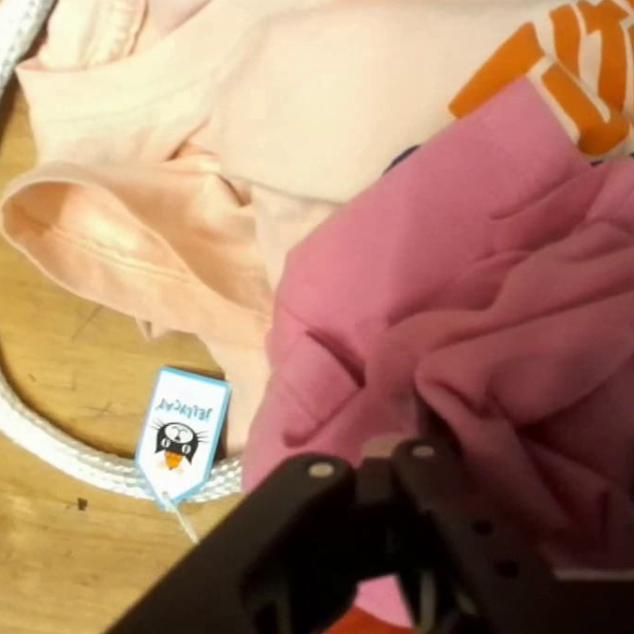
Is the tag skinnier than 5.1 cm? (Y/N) Y
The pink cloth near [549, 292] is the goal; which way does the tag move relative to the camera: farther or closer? closer
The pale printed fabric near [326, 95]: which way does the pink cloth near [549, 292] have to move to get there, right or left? left
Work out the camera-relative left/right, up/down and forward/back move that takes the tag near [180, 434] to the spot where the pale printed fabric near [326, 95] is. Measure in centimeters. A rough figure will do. right: 7 cm, up: 11 cm, back: 8 cm
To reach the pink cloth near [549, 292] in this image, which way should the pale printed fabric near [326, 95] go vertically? down
